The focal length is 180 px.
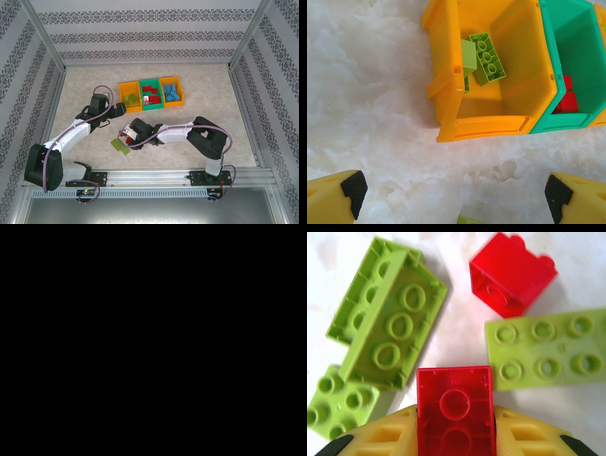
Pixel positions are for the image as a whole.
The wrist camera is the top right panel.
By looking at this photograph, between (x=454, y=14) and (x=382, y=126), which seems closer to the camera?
(x=454, y=14)

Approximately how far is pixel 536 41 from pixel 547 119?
94mm

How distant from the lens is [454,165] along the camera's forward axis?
21.3cm

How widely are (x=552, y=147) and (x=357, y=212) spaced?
0.933 ft

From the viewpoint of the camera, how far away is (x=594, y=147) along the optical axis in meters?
0.336

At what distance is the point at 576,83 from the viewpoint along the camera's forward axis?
0.278m

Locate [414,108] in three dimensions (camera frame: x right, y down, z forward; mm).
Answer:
(-43, -6, 206)

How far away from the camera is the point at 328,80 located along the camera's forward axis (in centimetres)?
17.5

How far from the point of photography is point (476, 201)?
21.6cm

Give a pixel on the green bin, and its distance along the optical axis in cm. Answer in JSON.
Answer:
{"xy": [580, 56], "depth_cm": 27.2}

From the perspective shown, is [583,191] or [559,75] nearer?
[583,191]

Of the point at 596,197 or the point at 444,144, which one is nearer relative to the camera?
the point at 596,197

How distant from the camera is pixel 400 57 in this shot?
21.0 centimetres

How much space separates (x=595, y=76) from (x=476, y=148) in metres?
0.195

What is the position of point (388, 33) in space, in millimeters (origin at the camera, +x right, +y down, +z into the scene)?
(-74, -92, 209)

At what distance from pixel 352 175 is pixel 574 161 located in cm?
33.7

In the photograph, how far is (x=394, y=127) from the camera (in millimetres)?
193

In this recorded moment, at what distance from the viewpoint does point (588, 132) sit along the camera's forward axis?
1.106ft
